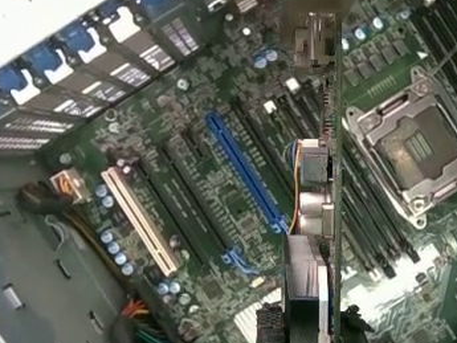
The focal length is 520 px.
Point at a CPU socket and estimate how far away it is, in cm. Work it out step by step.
Pixel: (420, 147)
Opposite edges: (390, 98), (449, 195)
Size in the image = √((449 - 390)² + (195 - 98)²) = 114 px
Physical size ≈ 8.3 cm
Depth = focal length · physical size / size in the image = 520 · 8.3 / 114 = 37.9 cm
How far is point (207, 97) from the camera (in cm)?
37.7
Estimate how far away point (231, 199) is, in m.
0.378
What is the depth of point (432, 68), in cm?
37.8
